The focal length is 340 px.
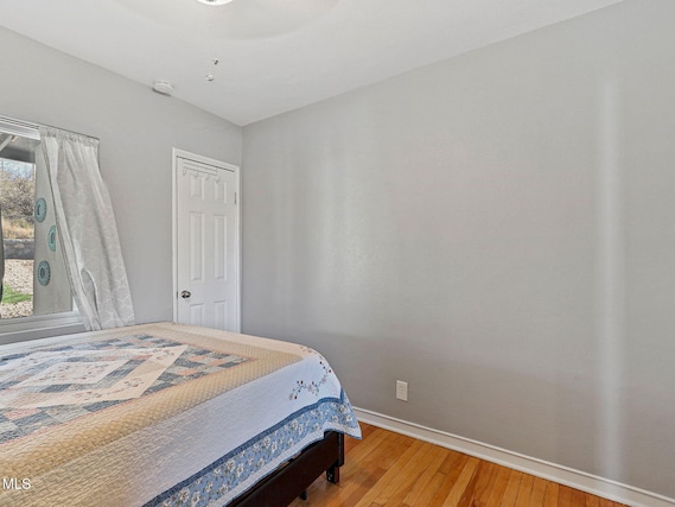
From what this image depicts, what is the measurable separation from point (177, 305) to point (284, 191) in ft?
4.40

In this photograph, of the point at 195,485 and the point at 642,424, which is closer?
the point at 195,485

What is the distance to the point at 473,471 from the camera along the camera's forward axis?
2.00 meters

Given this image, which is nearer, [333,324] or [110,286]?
[110,286]

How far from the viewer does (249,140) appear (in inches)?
131

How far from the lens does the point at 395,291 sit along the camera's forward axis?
2.47m

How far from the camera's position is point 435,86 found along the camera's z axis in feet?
7.63

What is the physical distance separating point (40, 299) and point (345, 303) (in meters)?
2.04

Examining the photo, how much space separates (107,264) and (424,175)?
7.37 feet

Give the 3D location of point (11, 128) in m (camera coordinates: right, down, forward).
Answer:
(-1.95, -0.75, 1.97)

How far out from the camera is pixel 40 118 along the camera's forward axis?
6.71 feet

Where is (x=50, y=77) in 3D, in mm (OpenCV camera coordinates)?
(-1812, -1107, 2084)

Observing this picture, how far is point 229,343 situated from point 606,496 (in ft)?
6.98

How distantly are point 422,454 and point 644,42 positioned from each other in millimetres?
2566

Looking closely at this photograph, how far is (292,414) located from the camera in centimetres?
155

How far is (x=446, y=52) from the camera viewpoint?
2.22m

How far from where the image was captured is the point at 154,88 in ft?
8.45

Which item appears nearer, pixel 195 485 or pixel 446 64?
pixel 195 485

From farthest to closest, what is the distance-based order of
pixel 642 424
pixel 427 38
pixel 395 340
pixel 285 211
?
pixel 285 211 > pixel 395 340 > pixel 427 38 > pixel 642 424

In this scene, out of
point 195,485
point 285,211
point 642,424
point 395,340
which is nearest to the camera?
point 195,485

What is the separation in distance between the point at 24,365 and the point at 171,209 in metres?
1.54

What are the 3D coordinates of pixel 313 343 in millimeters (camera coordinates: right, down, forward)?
(-206, 769, 2888)

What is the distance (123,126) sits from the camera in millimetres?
2443
